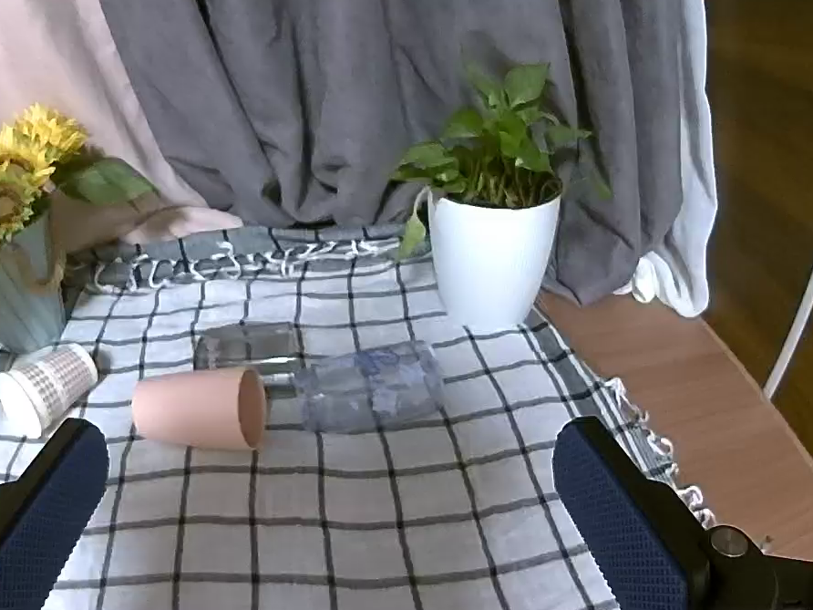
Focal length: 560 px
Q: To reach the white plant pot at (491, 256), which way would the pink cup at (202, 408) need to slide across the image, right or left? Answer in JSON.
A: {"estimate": "right"}
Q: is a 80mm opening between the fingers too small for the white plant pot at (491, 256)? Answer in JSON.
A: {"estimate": true}
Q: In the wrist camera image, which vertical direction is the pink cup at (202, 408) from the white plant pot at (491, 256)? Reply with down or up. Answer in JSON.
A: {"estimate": "down"}
